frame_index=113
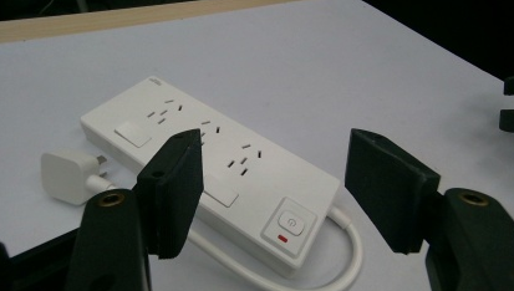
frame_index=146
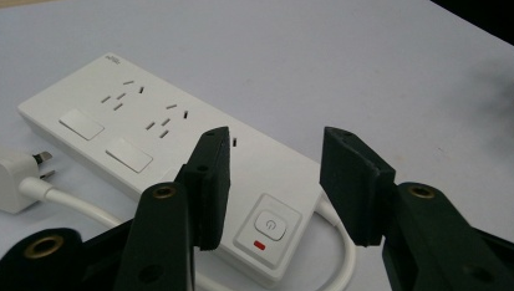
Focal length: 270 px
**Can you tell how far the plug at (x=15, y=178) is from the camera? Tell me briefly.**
About 154 mm from the camera.

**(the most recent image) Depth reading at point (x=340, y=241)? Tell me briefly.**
About 185 mm from the camera.

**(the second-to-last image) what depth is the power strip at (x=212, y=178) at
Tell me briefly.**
206 mm or so.

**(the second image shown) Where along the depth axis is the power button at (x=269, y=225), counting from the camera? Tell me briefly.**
Close to 159 mm.

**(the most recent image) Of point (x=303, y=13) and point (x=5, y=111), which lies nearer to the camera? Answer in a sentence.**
Point (x=5, y=111) is nearer the lens.

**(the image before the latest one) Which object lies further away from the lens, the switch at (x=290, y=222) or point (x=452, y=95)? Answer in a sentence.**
It would be point (x=452, y=95).

